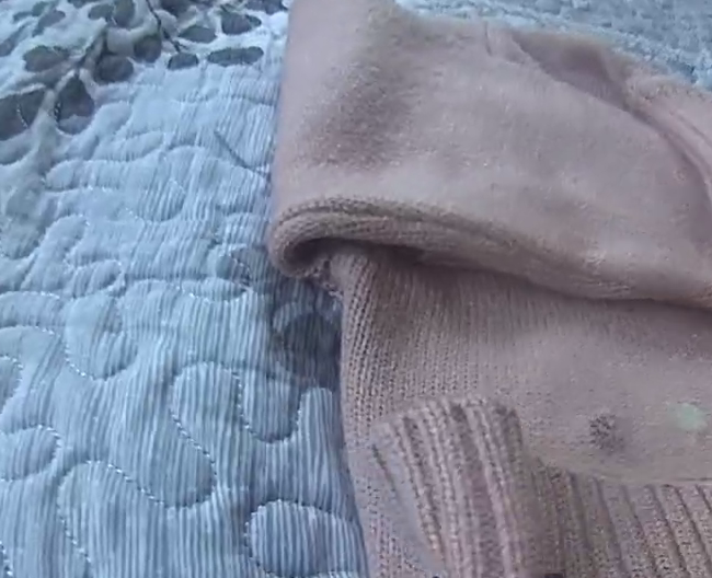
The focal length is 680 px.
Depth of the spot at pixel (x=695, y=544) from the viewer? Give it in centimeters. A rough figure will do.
14 cm
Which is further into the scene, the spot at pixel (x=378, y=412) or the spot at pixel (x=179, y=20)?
The spot at pixel (x=179, y=20)
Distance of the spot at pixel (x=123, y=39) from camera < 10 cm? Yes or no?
No
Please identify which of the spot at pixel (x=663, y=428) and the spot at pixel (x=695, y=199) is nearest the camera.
The spot at pixel (x=663, y=428)
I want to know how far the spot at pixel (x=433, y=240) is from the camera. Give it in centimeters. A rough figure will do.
20 cm
